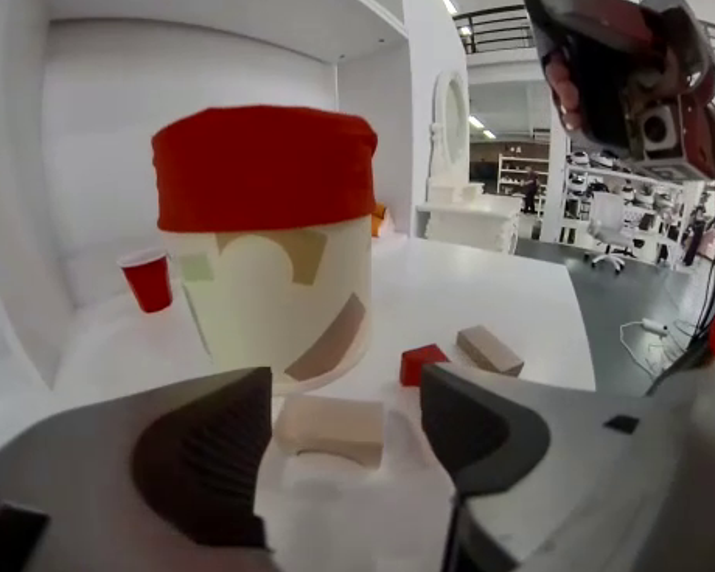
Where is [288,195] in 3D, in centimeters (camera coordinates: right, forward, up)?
(-3.5, 10.9, 4.6)

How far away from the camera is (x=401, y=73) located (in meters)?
0.400

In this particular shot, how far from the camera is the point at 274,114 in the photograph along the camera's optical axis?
9.2cm

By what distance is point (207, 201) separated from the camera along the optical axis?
101mm

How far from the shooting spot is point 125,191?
245 millimetres

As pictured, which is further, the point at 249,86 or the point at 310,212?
the point at 249,86

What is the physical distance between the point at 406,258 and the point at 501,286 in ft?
0.535

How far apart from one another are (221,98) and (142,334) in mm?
428

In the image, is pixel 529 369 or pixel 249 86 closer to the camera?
pixel 529 369

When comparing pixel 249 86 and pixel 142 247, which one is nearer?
pixel 142 247

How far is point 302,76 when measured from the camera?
1.381ft

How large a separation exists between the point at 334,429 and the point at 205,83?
537 mm

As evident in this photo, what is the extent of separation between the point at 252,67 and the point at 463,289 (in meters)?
0.574

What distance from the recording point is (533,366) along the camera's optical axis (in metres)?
0.182

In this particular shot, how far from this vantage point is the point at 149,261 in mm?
214

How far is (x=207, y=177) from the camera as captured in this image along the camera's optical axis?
0.314 feet

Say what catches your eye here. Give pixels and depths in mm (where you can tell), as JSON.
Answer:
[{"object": "red block", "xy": [423, 361]}, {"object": "container", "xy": [268, 252], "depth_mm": 117}]

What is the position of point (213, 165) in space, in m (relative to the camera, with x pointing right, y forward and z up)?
(-0.071, 0.093, 0.059)
